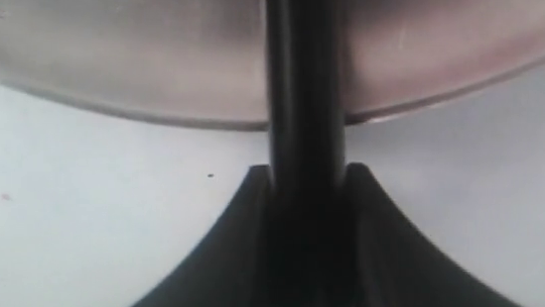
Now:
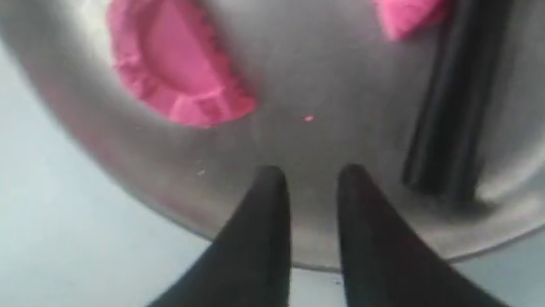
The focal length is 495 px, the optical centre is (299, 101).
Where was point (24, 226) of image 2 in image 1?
out of view
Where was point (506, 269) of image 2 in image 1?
[445, 109]
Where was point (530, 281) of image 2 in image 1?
[478, 121]
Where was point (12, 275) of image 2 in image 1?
out of view
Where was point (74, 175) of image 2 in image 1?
out of view
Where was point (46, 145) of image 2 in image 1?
out of view
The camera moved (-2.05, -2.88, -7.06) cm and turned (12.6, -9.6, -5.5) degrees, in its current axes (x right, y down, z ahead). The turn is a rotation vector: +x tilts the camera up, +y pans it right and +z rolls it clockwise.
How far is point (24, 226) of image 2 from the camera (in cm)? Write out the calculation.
Match in image 1: out of view, so can't triangulate
Estimated depth ≈ 23.7 cm
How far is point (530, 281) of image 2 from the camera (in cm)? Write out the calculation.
Match in image 1: (478, 121)
Lens distortion: small
With the camera's turn undone = (478, 121) rotated by (-12.6, 9.6, 5.5) degrees = (580, 263)
Disparity in x = 580 - 530 = 50 px
Pixels from centre = 580 - 299 = 281 px
Depth = (focal length * move right - pixels from centre * move ahead) / disparity = (495 * (-2.05) - 281 * (-7.06)) / 50 = (-1014.75 - (-1983.86)) / 50 = 969.11 / 50 = 19.4 cm
